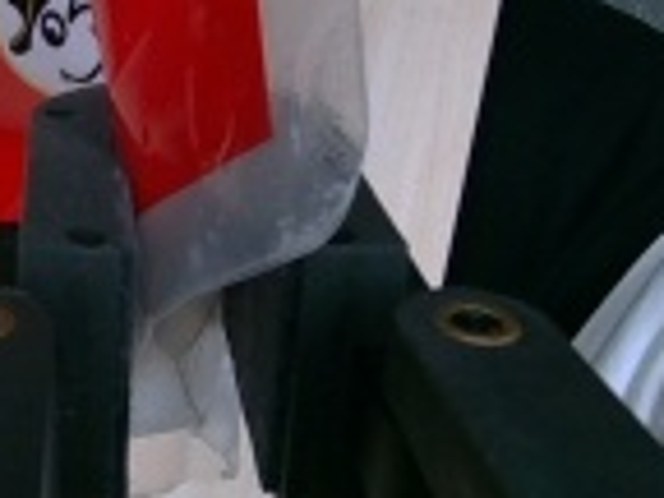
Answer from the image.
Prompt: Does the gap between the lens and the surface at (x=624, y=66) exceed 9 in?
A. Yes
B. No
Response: A. Yes

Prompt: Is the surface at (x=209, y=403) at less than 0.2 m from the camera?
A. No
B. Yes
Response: B. Yes

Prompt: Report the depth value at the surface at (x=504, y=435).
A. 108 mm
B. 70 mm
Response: B. 70 mm

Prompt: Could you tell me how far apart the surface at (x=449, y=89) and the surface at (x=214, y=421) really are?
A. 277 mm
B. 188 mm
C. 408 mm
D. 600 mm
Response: A. 277 mm

